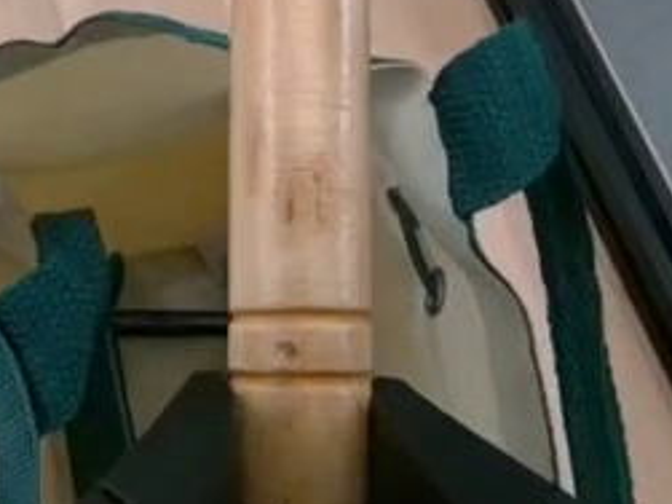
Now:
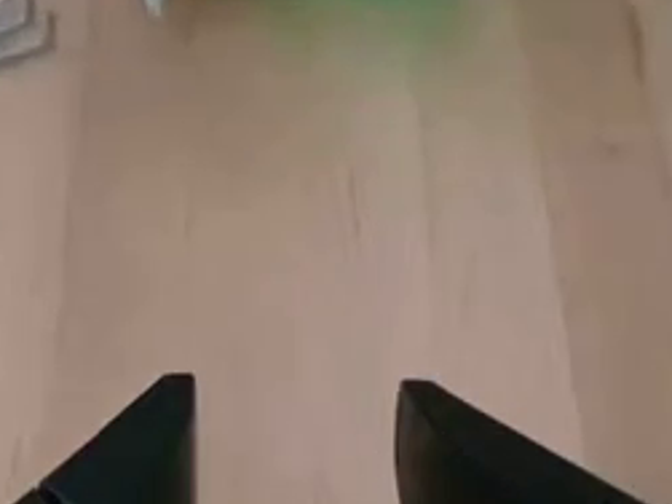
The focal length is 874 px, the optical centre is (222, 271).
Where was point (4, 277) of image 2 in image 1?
out of view
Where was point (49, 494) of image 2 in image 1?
on the gripper
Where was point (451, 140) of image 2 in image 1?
out of view
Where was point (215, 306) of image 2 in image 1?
out of view
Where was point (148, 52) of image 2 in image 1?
out of view
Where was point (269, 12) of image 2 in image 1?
out of view
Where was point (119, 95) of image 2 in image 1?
out of view
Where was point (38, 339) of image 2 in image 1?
out of view
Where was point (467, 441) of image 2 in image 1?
on the gripper
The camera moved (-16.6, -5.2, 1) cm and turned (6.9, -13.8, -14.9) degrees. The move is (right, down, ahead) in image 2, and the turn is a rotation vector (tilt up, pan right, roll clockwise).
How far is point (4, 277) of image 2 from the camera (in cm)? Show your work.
Match in image 1: out of view, so can't triangulate
Depth by eye ≈ 33.3 cm
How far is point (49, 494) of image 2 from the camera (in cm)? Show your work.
Match in image 1: it moves with the camera, so can't triangulate
Depth by eye ≈ 7.3 cm
